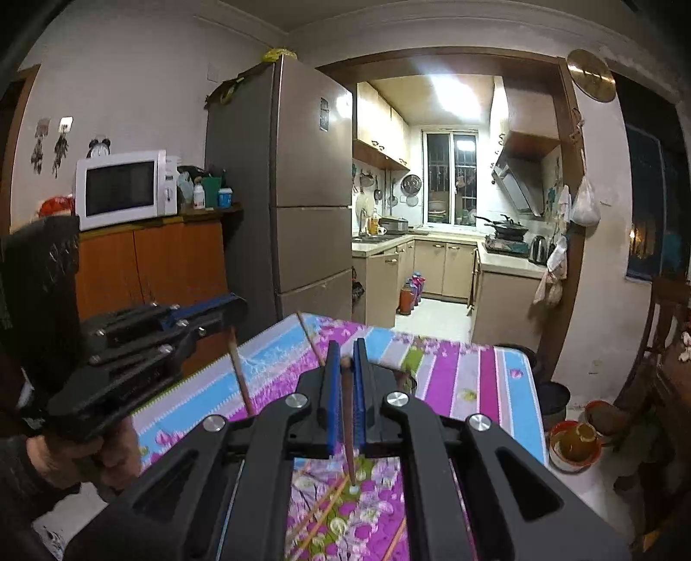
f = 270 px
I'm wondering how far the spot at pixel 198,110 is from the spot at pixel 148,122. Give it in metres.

0.333 m.

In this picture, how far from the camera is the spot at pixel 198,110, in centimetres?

105.6 cm.

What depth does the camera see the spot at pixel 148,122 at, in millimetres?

815 mm.

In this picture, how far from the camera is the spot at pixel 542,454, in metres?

0.294 m.

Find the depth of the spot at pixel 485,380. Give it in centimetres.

53.2 cm.

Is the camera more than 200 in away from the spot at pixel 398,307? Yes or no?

No.

